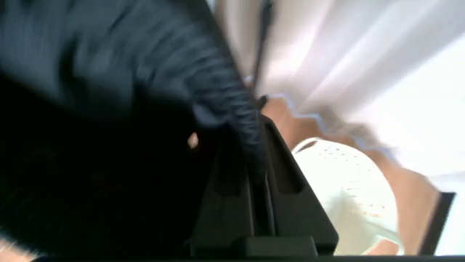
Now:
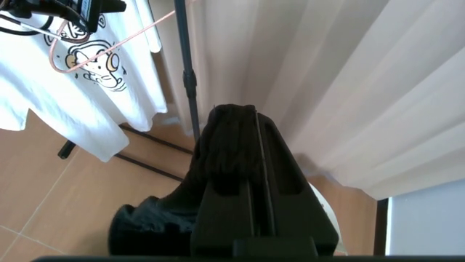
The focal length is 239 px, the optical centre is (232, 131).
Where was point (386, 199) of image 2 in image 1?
[452, 193]
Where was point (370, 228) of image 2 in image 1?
[424, 217]
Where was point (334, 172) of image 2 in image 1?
[396, 151]
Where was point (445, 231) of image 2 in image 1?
out of view
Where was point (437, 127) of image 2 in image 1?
out of view
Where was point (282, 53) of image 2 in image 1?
out of view
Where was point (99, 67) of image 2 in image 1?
out of view
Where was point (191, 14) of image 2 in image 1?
out of view
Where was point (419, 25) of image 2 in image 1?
out of view
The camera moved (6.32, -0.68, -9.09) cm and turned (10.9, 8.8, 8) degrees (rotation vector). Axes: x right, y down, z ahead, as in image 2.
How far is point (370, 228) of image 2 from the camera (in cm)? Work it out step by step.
Match in image 1: (424, 217)
Lens distortion: small
Without the rotation = (424, 217) rotated by (-10.9, -8.8, -8) degrees = (394, 234)
Parallax in x = 394 - 370 = 24 px
Pixels from centre = 394 - 232 = 162 px
Depth = (focal length · move right - pixels from centre · move ahead) / parallax = (239 · 6.32 - 162 · (-9.09)) / 24 = (1510.48 - (-1472.58)) / 24 = 2983.06 / 24 = 124.3 cm
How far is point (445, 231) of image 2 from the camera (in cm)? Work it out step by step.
Match in image 1: out of view, so can't triangulate
Estimated depth ≈ 86.4 cm
